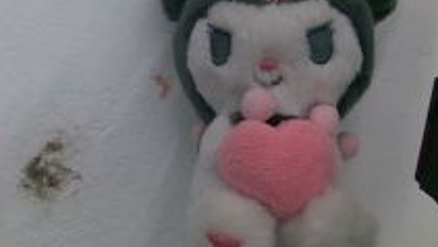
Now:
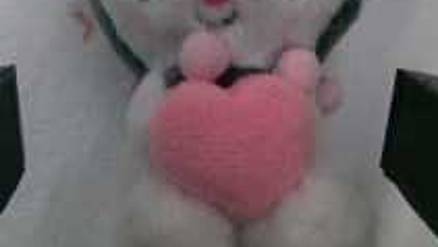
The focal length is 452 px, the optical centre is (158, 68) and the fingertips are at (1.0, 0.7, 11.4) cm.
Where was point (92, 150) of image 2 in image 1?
[162, 181]
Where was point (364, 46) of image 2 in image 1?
[379, 114]
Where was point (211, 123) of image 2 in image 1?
[263, 145]
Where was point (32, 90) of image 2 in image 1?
[119, 132]
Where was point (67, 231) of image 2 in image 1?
[138, 244]
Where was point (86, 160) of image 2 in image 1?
[157, 189]
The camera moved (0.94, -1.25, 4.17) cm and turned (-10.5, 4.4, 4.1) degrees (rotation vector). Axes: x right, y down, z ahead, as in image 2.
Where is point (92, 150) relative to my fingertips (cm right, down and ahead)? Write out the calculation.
Match in image 1: (162, 181)
Lens distortion: small
Without the rotation = (162, 181) rotated by (10.5, -4.4, -4.1) degrees = (132, 97)
Shift in y = 97 - 150 = -53 px
Pixels from centre = 97 - 68 = 29 px
Depth = (focal length * move down - pixels from centre * move ahead) / shift = (452 * (-1.25) - 29 * 4.17) / (-53) = (-565 - 120.93) / (-53) = -685.93 / (-53) = 12.9 cm
Right of the camera = (x - centre x) * depth / focal length = (92 - 158) * 12.9 / 452 = -1.9 cm
Down from the camera = (y - centre y) * depth / focal length = (150 - 68) * 12.9 / 452 = 2.3 cm
From the fingertips = (right, down, depth) - fingertips = (-1.9, 2.3, 12.9) - (1.0, 0.7, 11.4) = (-2.9, 1.6, 1.5) cm
If I closed now, would that point be between the fingertips? no
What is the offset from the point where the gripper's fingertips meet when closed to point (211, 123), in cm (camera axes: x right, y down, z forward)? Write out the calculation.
Match in image 1: (263, 145)
Lens distortion: small
Without the rotation = (263, 145) rotated by (10.5, -4.4, -4.1) degrees = (228, 55)
Shift in y = 55 - 123 = -68 px
Pixels from centre = 55 - 68 = -13 px
Depth = (focal length * move down - pixels from centre * move ahead) / shift = (452 * (-1.25) - (-13) * 4.17) / (-68) = (-565 - (-54.21)) / (-68) = -510.79 / (-68) = 7.5 cm
Right of the camera = (x - centre x) * depth / focal length = (211 - 158) * 7.5 / 452 = 0.9 cm
Down from the camera = (y - centre y) * depth / focal length = (123 - 68) * 7.5 / 452 = 0.9 cm
From the fingertips = (right, down, depth) - fingertips = (0.9, 0.9, 7.5) - (1.0, 0.7, 11.4) = (-0.1, 0.2, -3.9) cm
If I closed now, would that point be between the fingertips? maybe
